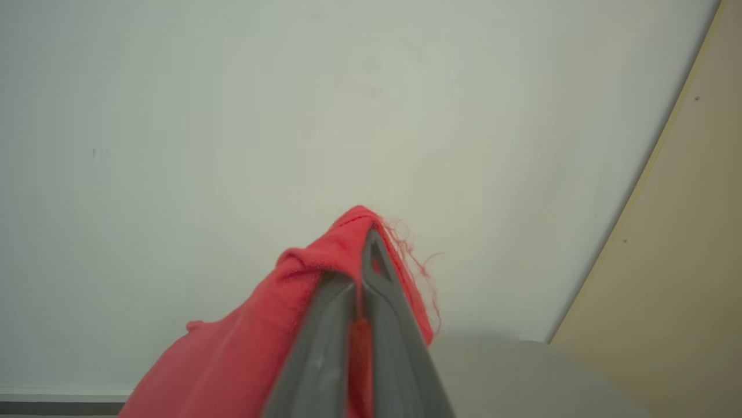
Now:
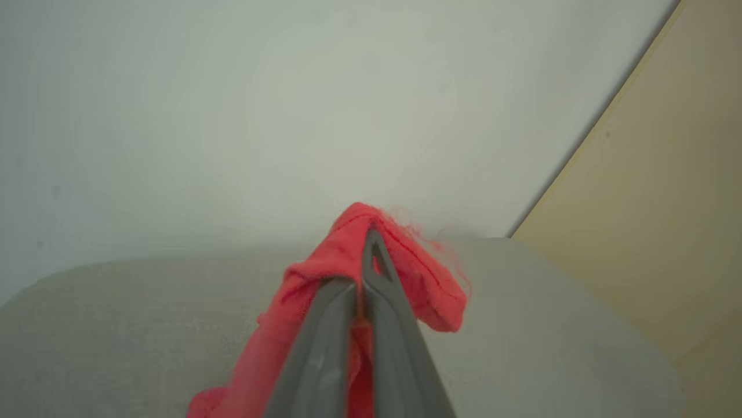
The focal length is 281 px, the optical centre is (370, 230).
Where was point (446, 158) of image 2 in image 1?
[448, 275]
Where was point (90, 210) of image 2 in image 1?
[201, 311]
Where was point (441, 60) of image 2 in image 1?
[434, 214]
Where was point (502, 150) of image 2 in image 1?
[496, 267]
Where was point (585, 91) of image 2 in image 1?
[560, 220]
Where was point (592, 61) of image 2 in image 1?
[558, 200]
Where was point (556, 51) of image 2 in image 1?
[523, 198]
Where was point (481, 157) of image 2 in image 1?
[479, 273]
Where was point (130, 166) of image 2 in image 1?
[232, 284]
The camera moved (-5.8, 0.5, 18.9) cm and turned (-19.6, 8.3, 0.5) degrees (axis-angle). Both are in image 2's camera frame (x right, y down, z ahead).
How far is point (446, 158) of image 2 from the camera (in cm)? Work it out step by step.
Match in image 1: (448, 275)
Lens distortion: small
Without the rotation = (448, 275) rotated by (19.6, -8.3, -0.5) degrees = (405, 177)
Shift in x = 405 - 446 = -41 px
Pixels from centre = 405 - 370 = 35 px
Depth = (focal length * move right - pixels from centre * move ahead) / shift = (281 * (-5.8) - 35 * 18.9) / (-41) = (-1629.8 - 661.5) / (-41) = -2291.3 / (-41) = 55.9 cm
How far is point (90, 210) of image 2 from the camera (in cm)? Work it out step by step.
Match in image 1: (201, 311)
Lens distortion: too large to triangulate
Depth ≈ 37.1 cm
